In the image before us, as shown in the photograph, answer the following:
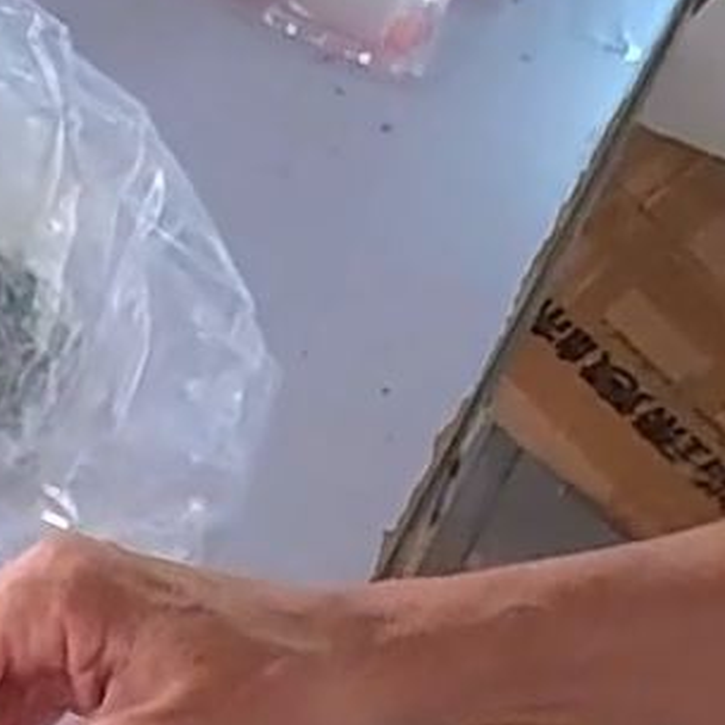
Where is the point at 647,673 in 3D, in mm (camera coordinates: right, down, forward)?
(77, 84, 379)

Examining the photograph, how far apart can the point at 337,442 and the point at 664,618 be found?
40.2cm

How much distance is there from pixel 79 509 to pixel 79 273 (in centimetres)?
10.4

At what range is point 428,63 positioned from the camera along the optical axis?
26.14 inches

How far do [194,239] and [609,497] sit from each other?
2.914 ft

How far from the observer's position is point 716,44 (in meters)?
0.863

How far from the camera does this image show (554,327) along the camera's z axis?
1.212 meters

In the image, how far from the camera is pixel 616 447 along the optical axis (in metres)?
1.271

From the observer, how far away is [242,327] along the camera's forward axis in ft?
1.585

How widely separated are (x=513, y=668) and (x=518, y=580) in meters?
0.023

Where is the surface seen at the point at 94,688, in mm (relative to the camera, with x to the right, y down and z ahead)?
(-64, 78, 332)

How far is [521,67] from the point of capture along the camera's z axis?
677 mm

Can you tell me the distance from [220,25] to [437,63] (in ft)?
0.336

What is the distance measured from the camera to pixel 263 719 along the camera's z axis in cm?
32.6

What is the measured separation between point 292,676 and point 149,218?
21.3 centimetres

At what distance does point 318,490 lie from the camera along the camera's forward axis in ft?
2.545

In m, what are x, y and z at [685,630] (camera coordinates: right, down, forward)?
(0.086, 0.071, 0.374)

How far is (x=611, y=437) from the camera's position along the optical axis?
4.161ft
